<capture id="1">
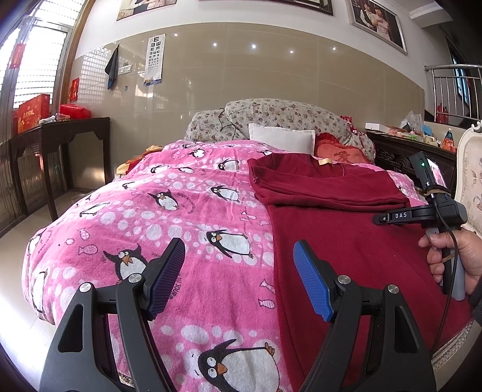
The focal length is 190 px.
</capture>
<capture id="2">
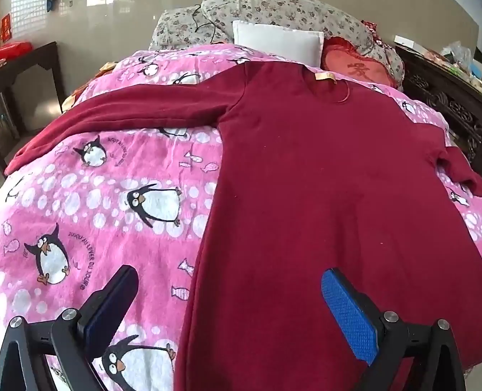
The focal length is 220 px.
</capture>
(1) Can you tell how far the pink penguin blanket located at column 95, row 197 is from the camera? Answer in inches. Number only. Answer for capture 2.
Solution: 6.9
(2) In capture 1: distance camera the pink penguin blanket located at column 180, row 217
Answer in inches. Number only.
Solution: 9.0
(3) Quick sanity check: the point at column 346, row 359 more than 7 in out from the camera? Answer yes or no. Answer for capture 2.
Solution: no
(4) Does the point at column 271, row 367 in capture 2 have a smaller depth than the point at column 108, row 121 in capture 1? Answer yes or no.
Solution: yes
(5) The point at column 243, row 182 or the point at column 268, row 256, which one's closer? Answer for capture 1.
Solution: point at column 268, row 256
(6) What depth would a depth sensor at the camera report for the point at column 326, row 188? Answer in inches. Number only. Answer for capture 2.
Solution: 8.6
